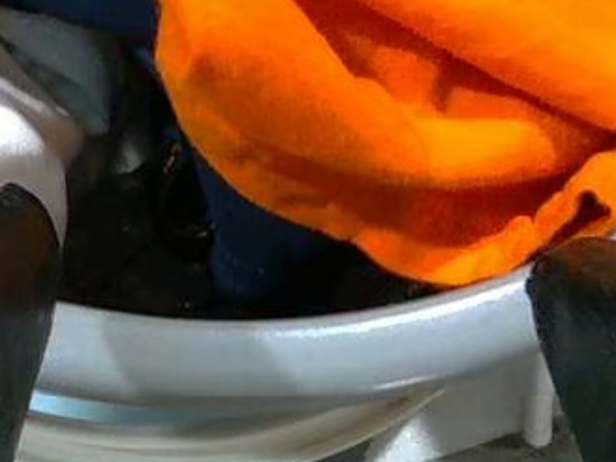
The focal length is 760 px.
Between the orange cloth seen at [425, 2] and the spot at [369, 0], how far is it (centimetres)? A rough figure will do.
Approximately 1 centimetre

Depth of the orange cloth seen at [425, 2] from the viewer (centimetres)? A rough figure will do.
Approximately 13 centimetres

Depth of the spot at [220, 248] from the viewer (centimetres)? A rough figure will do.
Approximately 19 centimetres

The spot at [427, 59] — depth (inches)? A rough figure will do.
Approximately 5 inches

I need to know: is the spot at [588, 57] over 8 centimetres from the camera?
Yes

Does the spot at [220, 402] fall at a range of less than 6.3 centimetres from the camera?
No

